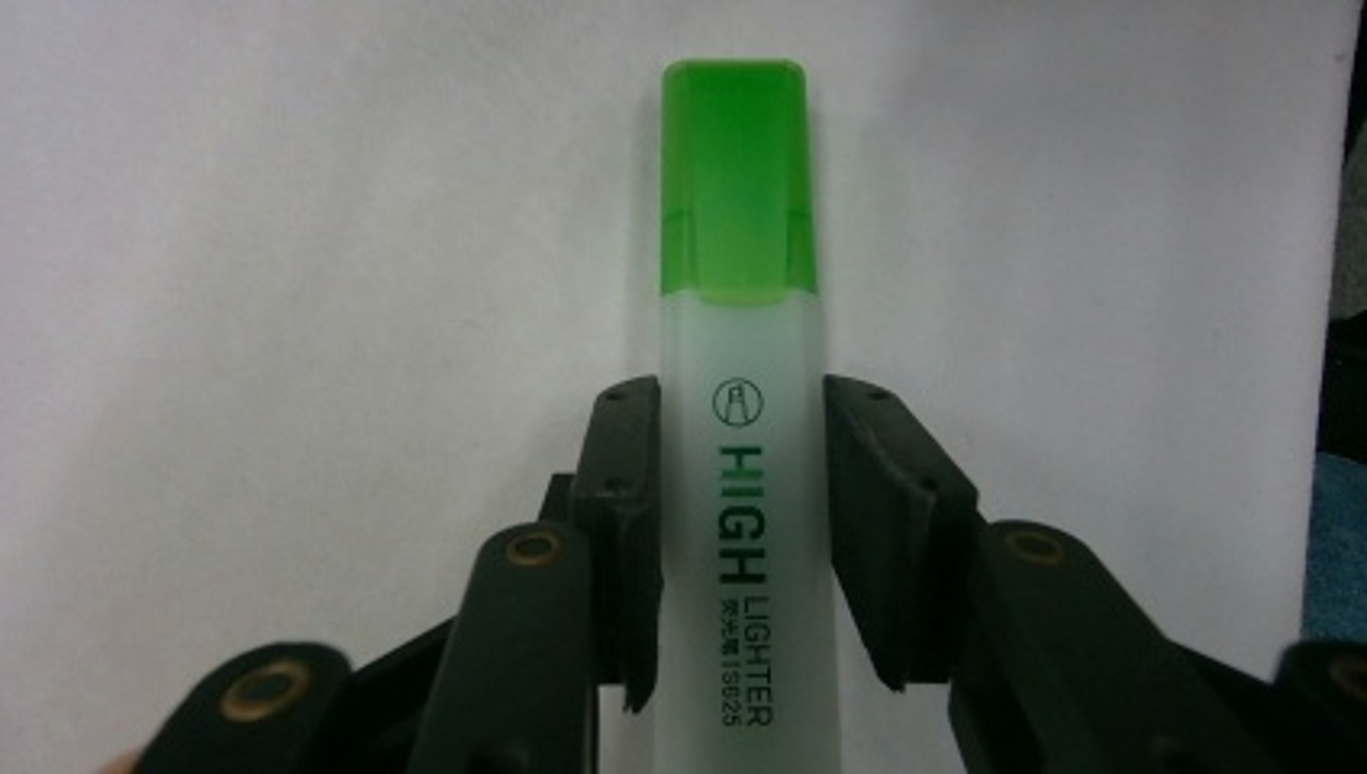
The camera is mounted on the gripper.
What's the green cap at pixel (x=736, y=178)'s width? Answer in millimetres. 21 mm
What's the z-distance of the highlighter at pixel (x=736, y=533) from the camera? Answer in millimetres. 84 mm
